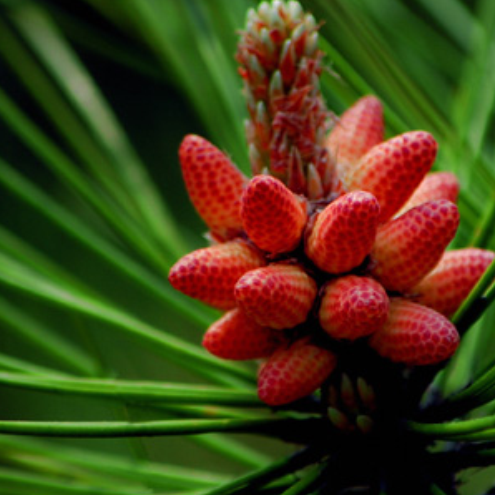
- how big is the male pollen cone at (211, 185) lengthwise
Give it in inches.
- about 0.6 inches
- Work out how far the male pollen cone at (211, 185) is from the camera's viewpoint. Give it in inches.
- about 6.1 inches
- Teleop here, how wide is the male pollen cone at (211, 185) so I can set the jaws in inches?
- about 0.3 inches
